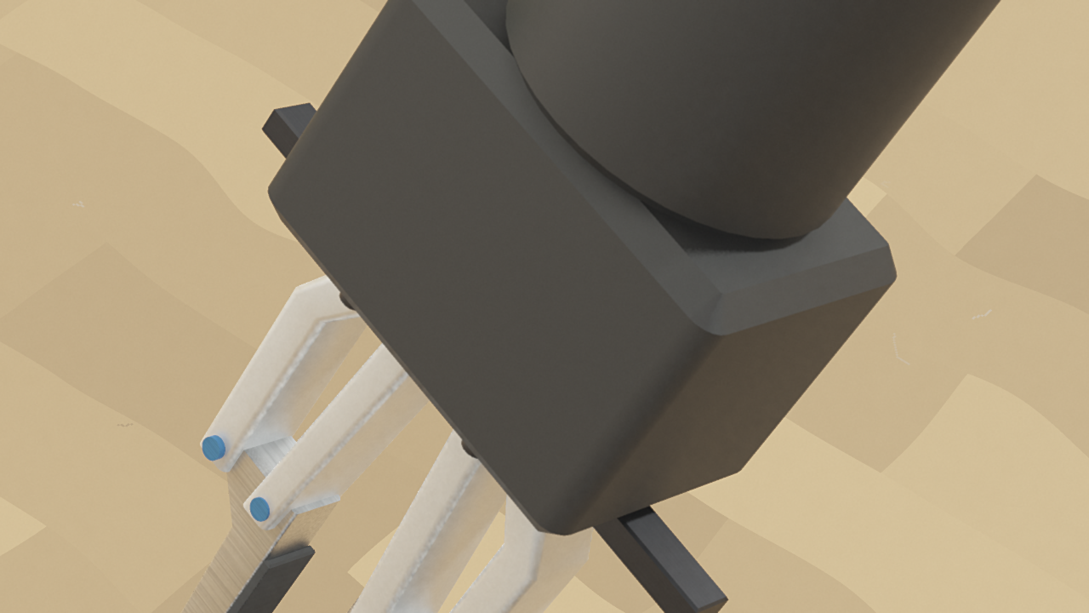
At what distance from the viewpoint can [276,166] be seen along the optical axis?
1.070 meters

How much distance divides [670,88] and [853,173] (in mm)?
37

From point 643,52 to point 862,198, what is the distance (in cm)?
58.4

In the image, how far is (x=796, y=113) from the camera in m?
0.487

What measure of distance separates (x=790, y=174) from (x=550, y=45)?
0.138 ft

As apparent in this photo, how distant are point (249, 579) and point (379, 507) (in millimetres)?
381

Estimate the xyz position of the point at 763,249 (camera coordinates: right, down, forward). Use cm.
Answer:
(3.5, -0.9, 51.0)

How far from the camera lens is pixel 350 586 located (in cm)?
95.6

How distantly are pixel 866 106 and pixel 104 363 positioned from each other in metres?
0.556

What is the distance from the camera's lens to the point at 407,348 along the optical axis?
530 mm

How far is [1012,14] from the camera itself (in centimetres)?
112.2

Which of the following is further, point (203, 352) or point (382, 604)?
point (203, 352)

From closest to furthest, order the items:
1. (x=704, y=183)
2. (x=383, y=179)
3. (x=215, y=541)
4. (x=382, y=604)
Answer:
(x=704, y=183)
(x=383, y=179)
(x=382, y=604)
(x=215, y=541)

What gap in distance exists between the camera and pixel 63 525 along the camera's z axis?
96.9 cm

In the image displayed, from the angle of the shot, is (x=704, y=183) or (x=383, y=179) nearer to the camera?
(x=704, y=183)

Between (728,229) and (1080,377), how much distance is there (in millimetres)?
531

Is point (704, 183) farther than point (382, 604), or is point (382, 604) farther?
point (382, 604)

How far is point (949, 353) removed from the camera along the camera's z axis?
1.019 m

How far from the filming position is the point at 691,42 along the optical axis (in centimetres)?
48.2

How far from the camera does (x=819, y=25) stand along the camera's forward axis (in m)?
0.476

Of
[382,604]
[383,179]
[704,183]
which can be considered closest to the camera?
[704,183]

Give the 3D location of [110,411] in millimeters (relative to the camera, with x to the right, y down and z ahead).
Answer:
(-134, 32, 999)

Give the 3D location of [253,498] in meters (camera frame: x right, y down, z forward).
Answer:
(-0.053, 0.035, 0.585)
